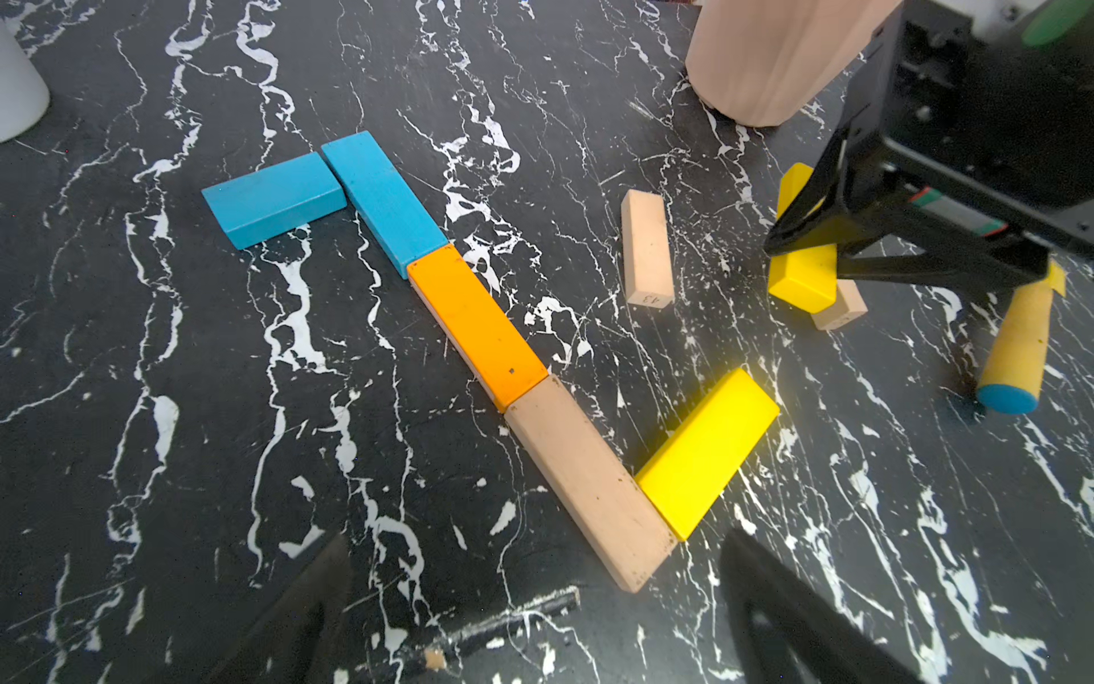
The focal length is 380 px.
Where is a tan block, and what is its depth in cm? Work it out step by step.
Position in the image: (621, 523)
Edge pixels: (563, 504), (620, 463)
Span in pixels = √((620 - 563)² + (504 - 463)²) = 70 px
True span ≈ 3.1 cm
Depth = focal length × true span / span in pixels = 380 × 3.1 / 70 = 16.8 cm
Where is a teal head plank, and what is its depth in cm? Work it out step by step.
Position in the image: (404, 229)
Edge pixels: (360, 214), (405, 183)
Span in pixels = √((405 - 360)² + (214 - 183)²) = 55 px
True span ≈ 3.0 cm
Depth = focal length × true span / span in pixels = 380 × 3.0 / 55 = 20.7 cm
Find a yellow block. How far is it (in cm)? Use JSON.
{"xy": [685, 476], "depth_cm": 17.9}
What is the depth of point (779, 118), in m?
0.33
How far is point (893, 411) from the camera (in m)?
0.24
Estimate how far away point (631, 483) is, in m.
0.17
